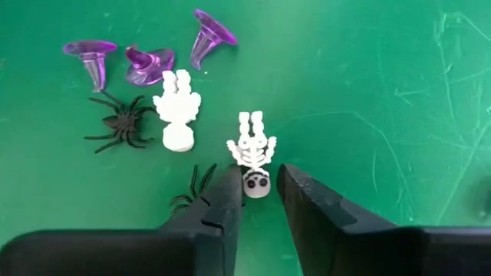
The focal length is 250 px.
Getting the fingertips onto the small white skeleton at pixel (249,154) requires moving 0.01 meters left, 0.01 meters up and 0.00 meters forward.
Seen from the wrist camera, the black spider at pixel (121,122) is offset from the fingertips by 0.07 meters left.
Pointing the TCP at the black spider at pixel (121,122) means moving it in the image up.
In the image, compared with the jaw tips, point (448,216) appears lower.
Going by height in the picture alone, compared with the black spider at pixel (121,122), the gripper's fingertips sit lower.
